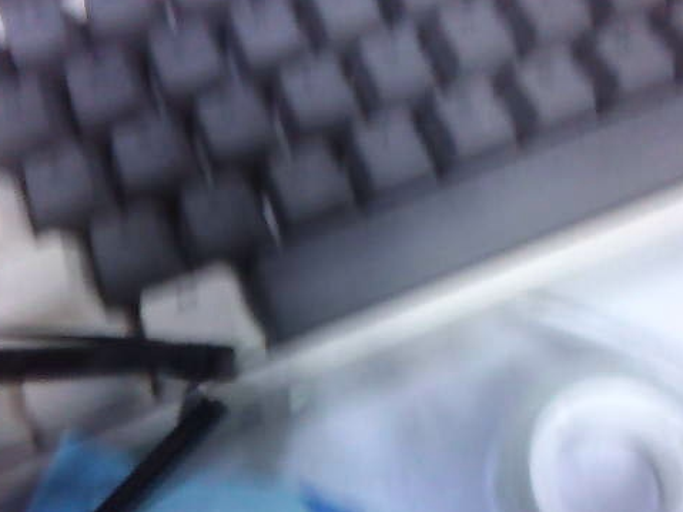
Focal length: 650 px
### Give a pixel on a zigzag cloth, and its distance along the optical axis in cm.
Not in the image.

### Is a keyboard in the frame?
Yes.

